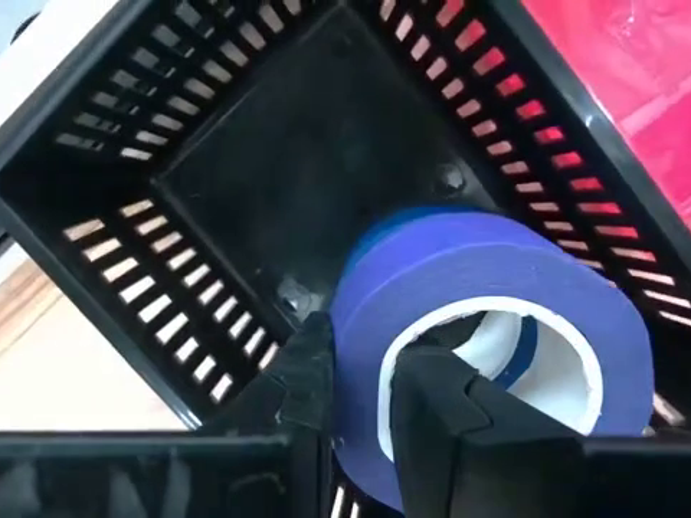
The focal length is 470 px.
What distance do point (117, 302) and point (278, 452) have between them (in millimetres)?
89

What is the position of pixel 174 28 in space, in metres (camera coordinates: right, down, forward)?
(-0.040, -0.054, 0.107)

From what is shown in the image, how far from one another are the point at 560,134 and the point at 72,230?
4.60 inches

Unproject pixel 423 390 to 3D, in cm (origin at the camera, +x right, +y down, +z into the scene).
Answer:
(1.2, 2.0, 7.2)

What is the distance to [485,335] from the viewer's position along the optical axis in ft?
0.375

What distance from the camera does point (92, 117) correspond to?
108mm

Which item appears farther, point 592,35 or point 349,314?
point 592,35

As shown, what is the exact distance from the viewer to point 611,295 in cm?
8.6

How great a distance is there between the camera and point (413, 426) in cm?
7.8

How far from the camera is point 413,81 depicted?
14.6 cm

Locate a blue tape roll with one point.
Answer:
[481, 311]

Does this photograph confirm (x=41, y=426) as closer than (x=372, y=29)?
No

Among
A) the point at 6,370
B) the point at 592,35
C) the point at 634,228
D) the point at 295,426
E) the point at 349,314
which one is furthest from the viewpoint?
the point at 6,370

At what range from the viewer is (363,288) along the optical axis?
88 mm

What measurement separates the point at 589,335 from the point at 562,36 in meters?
0.099

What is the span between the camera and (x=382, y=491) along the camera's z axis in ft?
0.304

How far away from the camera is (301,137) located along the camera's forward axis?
0.151m
